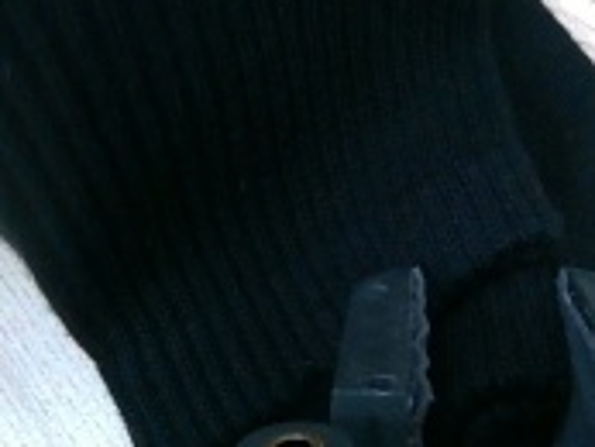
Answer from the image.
Prompt: Say whether the surface at <307, 170> is located less than 18 centimetres from the camera that shot this.
[1] No [2] Yes
Response: 2

Prompt: In this photo, does the surface at <576, 63> lie less than 8.3 centimetres from the point the shot was taken from?
[1] No [2] Yes
Response: 1

Prompt: Estimate depth: the surface at <493, 252>.
[1] 17 centimetres [2] 9 centimetres
Response: 2

Prompt: Depth of the surface at <263, 214> from the viewer?
[1] 7 centimetres [2] 5 centimetres [3] 15 centimetres [4] 10 centimetres
Response: 4

